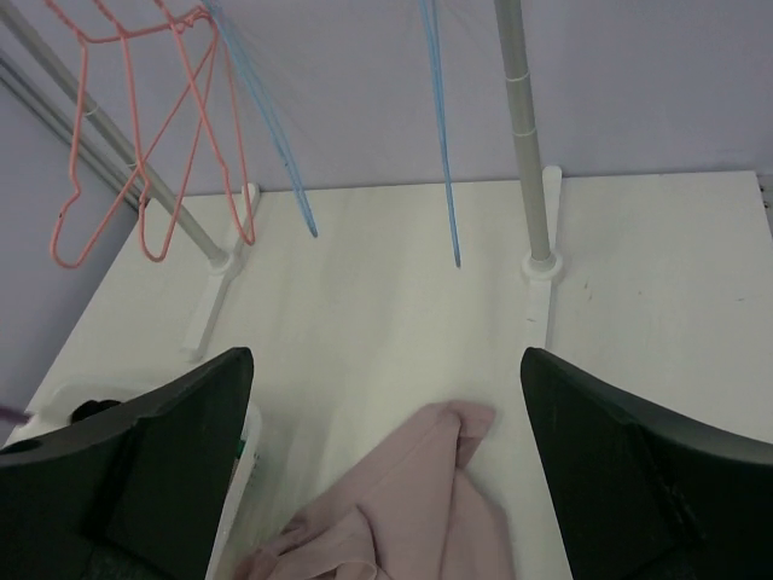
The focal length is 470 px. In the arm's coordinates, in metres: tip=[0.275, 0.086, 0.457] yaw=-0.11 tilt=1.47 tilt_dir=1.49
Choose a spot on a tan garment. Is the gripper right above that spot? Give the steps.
Tan garment: at (406, 516)
Where the gripper would land: (499, 537)
Offset right in the image ≈ -0.098 m
Offset up in the image ≈ 0.024 m
Image right, in the arm's axes = (cos(yaw), sin(yaw)) = (cos(-0.11), sin(-0.11)) = (0.994, -0.110)
Image up, in the arm's axes = (-sin(yaw), cos(yaw)) = (0.110, 0.994)
Move = offset right * image right + offset up * image up = -0.098 * (0.994, -0.110) + 0.024 * (0.110, 0.994) = (-0.095, 0.035) m
Target = tip + move = (0.275, 0.086) + (-0.095, 0.035) = (0.180, 0.121) m
Distance to move = sqrt((-0.095)^2 + 0.035^2) = 0.101 m
Lined up (within 0.02 m)? 0.101 >= 0.02, so no
